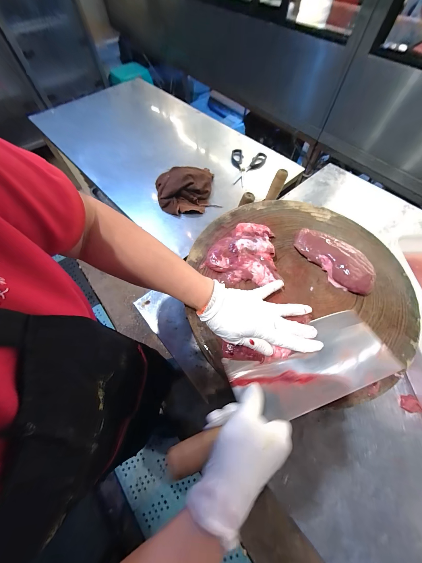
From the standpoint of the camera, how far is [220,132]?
2.690 ft

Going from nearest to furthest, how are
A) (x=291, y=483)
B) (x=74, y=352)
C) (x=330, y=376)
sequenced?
(x=74, y=352), (x=330, y=376), (x=291, y=483)

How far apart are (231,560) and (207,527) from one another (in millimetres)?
1011

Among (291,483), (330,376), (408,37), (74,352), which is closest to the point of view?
(74,352)

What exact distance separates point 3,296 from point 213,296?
0.687ft

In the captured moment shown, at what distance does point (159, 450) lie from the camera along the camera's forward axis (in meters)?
0.928

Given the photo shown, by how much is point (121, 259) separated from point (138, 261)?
21 millimetres

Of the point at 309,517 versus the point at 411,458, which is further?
the point at 411,458

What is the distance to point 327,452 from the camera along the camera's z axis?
13.56 inches

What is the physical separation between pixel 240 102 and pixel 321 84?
0.798 m

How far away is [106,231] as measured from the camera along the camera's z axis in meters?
0.255

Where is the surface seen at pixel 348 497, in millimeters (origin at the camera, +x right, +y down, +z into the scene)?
(213, 333, 317)

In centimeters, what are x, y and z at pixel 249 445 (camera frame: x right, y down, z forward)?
(3.9, 16.6, 20.7)

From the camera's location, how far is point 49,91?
147.9cm

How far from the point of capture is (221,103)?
87.02 inches

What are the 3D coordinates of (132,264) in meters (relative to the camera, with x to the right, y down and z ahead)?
(-0.104, -0.022, 0.271)

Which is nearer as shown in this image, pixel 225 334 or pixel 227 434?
pixel 227 434

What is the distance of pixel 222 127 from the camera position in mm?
810

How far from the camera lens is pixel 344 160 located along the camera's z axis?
3.508ft

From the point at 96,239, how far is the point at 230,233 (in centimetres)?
25.8

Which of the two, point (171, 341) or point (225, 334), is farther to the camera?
point (171, 341)

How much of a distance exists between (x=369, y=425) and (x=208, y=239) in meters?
0.448

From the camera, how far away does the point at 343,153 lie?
1.062 meters
